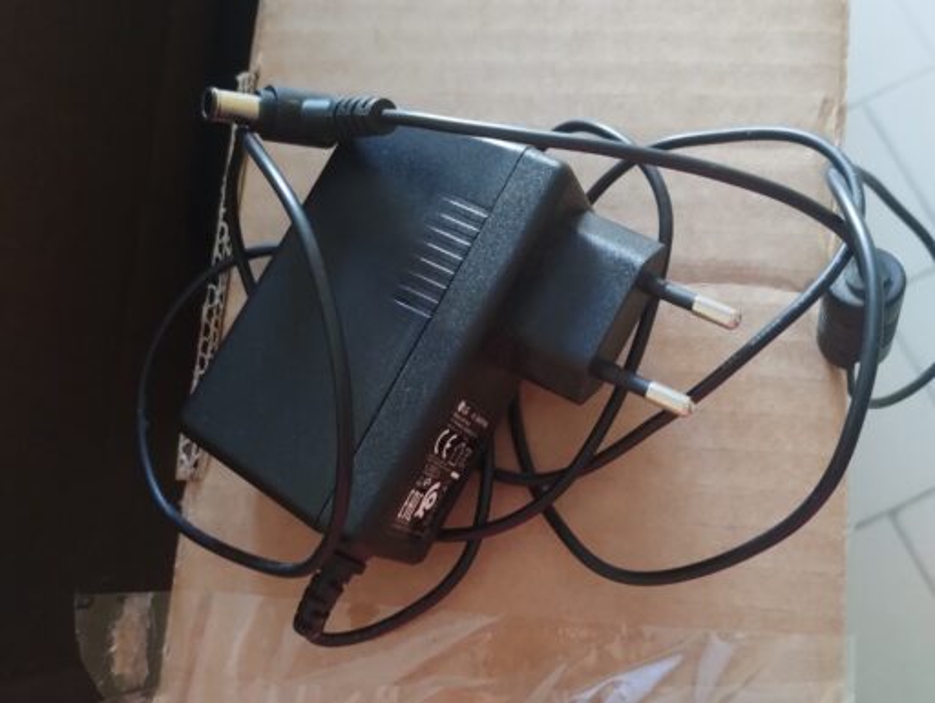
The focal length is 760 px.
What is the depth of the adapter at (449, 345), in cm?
15.1
